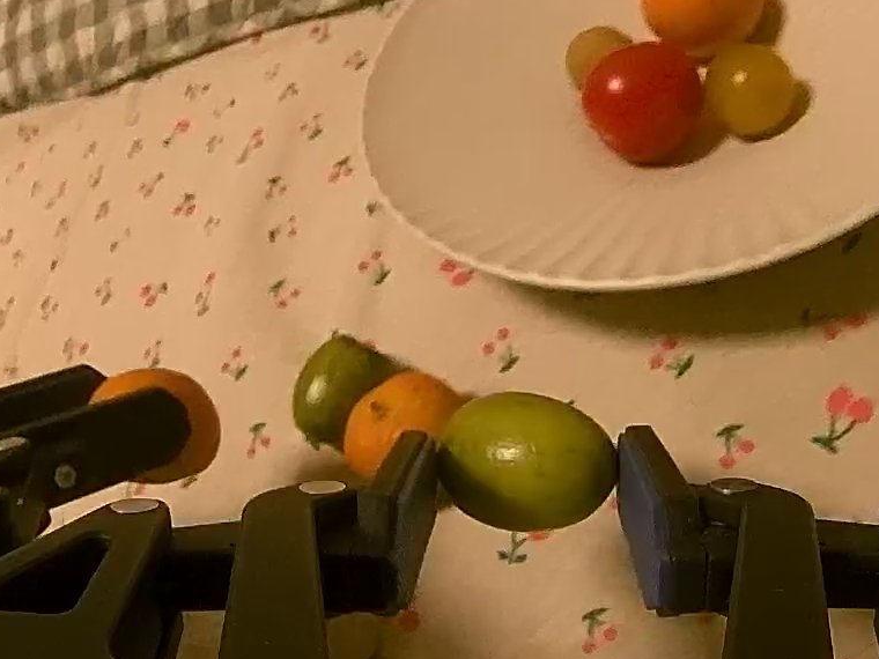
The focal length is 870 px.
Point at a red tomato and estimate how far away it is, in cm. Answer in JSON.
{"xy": [644, 97], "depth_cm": 25.8}
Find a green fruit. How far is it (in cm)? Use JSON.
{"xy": [523, 463], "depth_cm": 13.1}
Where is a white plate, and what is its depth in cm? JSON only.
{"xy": [484, 155], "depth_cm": 28.1}
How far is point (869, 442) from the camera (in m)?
0.197
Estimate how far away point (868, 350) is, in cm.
21.2
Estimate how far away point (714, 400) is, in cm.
22.0
